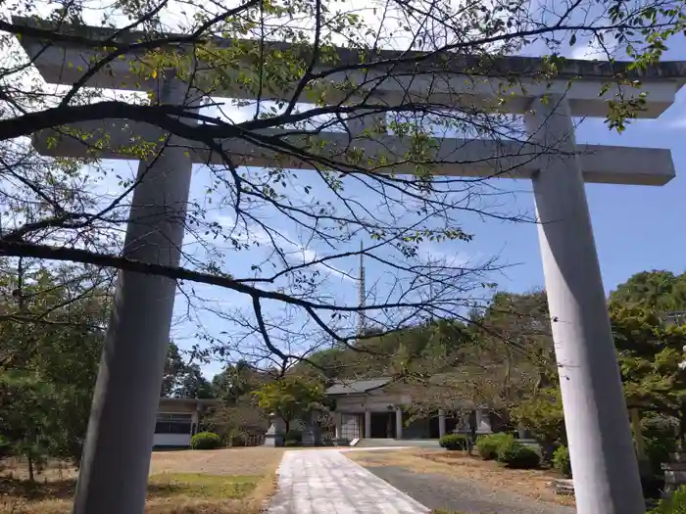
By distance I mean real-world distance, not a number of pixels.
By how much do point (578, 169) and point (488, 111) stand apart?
182cm

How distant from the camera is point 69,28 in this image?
310 cm

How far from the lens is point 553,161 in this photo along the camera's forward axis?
4.50m

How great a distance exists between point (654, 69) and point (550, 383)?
9.52 m

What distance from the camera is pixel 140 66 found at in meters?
3.49

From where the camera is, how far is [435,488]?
32.4 feet

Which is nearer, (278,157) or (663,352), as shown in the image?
(278,157)

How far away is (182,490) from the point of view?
920 cm

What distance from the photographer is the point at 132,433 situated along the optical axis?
3.50 meters

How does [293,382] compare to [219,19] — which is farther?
[293,382]

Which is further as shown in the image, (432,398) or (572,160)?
(432,398)

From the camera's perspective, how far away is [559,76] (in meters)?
4.50

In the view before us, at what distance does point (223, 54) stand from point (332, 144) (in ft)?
3.17

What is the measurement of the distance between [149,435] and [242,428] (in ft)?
81.6

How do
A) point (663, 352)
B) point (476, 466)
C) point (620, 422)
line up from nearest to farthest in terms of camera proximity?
point (620, 422) → point (663, 352) → point (476, 466)

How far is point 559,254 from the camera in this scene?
4434mm

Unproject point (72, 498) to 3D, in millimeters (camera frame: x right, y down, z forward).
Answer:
(-4167, 3722, 8180)

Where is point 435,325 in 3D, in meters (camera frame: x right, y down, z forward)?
(0.52, 0.39, 3.01)

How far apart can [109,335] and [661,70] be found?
5072 mm

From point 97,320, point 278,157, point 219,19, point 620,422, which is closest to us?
point 219,19

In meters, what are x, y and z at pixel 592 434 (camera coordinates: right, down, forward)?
(1.91, 1.36, 4.08)

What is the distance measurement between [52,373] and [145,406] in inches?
114

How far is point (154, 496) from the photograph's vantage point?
8.48 m
